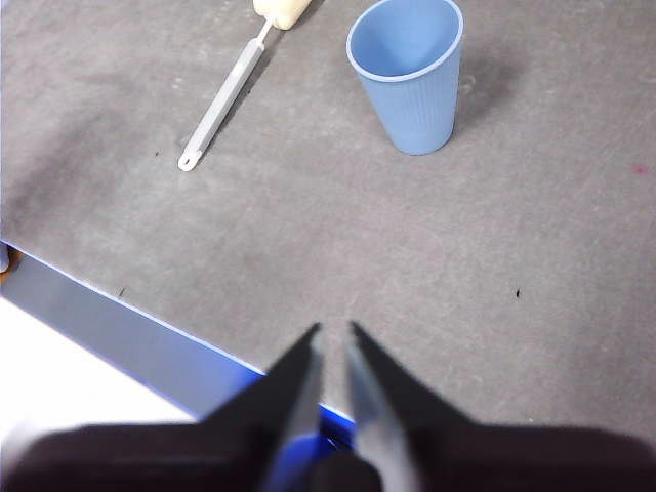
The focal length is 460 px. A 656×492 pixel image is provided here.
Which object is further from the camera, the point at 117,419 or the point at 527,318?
the point at 117,419

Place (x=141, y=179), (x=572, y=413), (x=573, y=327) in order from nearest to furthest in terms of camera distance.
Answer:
(x=572, y=413), (x=573, y=327), (x=141, y=179)

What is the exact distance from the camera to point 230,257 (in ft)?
1.388

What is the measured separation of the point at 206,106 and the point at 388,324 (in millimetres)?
328

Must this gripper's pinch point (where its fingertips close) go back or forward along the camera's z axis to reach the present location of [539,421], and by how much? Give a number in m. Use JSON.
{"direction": "forward", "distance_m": 0.167}

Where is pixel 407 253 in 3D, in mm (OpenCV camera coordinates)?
(58, 7, 376)

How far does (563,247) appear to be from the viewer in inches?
13.49

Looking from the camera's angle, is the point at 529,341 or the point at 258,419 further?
the point at 529,341

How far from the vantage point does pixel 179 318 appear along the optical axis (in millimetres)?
411

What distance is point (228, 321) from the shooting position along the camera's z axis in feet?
1.300

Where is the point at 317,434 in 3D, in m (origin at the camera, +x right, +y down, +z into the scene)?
(-0.004, 0.043, 0.106)

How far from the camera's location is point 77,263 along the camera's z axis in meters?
0.472

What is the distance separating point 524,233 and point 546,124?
0.102 metres

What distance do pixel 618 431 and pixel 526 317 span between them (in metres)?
0.087

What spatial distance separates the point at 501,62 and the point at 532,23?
0.168 feet

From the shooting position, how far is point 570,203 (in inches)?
13.97

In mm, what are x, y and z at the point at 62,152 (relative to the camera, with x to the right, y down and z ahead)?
(-328, -111, 556)

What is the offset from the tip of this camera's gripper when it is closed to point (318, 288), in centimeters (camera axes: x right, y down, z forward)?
(-1.5, 1.1, 25.2)

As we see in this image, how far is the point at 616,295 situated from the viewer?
0.319 m

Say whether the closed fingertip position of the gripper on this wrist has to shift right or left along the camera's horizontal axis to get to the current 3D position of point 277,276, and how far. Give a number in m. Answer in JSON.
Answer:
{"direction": "left", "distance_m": 0.051}

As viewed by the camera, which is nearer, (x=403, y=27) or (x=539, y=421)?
(x=539, y=421)

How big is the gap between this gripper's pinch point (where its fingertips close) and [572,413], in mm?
238

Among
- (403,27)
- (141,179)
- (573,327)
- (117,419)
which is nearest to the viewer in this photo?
(573,327)

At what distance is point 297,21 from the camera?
0.535 meters

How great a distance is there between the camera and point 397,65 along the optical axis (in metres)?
0.388

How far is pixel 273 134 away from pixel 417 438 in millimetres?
439

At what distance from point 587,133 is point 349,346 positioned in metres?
0.348
